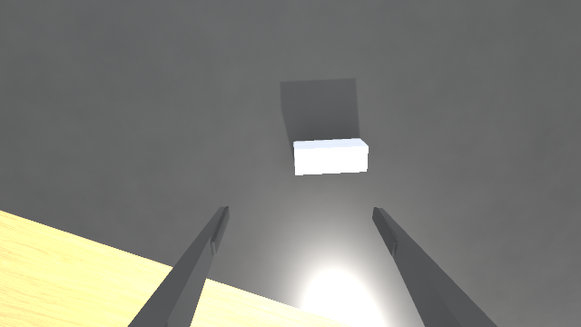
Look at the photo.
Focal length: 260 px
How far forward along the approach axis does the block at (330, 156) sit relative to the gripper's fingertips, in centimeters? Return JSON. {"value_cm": 11.3}
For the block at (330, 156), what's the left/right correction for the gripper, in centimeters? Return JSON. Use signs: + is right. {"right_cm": 3.8}
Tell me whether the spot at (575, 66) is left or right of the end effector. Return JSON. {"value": "right"}
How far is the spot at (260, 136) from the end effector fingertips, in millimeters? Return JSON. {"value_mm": 154}
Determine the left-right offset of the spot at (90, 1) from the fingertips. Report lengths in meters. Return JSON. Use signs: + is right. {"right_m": -0.211}
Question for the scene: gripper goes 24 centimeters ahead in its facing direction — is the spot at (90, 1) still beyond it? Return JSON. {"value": false}
